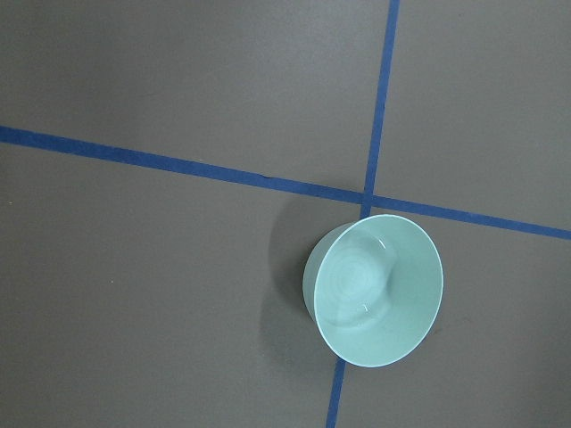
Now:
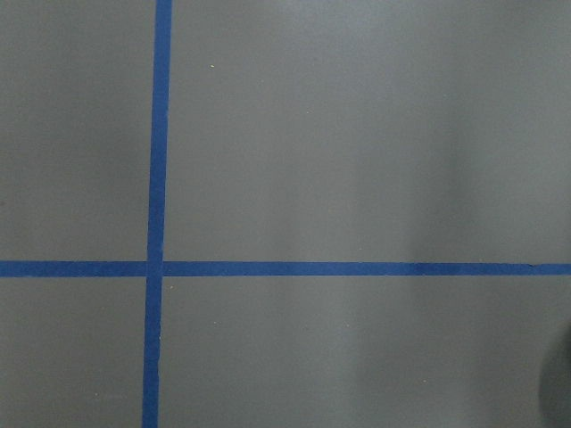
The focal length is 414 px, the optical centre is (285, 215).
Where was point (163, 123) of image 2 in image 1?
out of view
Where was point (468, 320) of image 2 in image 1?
[175, 222]
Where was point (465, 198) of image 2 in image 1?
[185, 86]
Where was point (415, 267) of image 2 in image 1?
[110, 150]
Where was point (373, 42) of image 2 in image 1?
out of view
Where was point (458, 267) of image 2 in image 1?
[167, 162]
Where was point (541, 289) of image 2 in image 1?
[271, 204]
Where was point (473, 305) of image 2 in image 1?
[183, 206]
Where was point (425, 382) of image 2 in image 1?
[110, 282]
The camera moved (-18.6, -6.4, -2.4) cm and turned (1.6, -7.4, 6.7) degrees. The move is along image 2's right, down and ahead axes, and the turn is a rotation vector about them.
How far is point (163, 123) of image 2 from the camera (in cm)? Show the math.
Same point in image 1: out of view, so can't triangulate
Depth by eye ≈ 27.2 cm
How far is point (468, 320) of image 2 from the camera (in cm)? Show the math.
Same point in image 1: (175, 222)
Lens distortion: small
Without the rotation = (175, 222) rotated by (-1.6, 7.4, -6.7) degrees = (233, 243)
Parallax in x = 233 - 468 = -235 px
Pixels from centre = 233 - 285 = -52 px
Depth = (focal length × move right - pixels from centre × move ahead) / parallax = (414 × (-18.6) - (-52) × (-2.4)) / (-235) = (-7700.4 - 124.8) / (-235) = -7825.2 / (-235) = 33.3 cm
